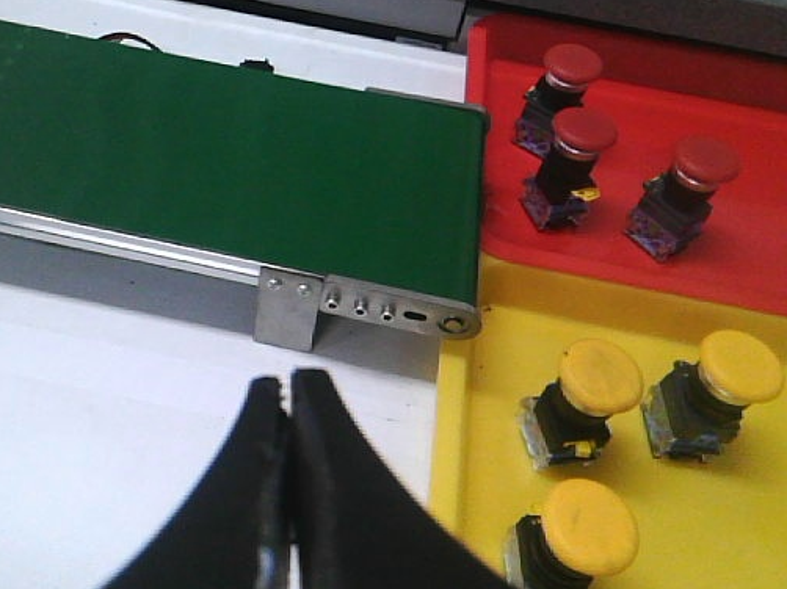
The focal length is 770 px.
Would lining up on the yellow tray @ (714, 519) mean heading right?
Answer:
Yes
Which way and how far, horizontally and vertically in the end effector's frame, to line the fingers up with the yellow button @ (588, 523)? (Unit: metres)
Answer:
Right 0.117 meters / down 0.149 meters
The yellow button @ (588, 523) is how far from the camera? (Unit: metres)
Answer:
0.309 meters
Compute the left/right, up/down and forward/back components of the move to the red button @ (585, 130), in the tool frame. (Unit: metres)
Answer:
Right 0.174 meters / down 0.039 meters / forward 0.354 meters
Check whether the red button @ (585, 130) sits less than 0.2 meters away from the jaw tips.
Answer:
No
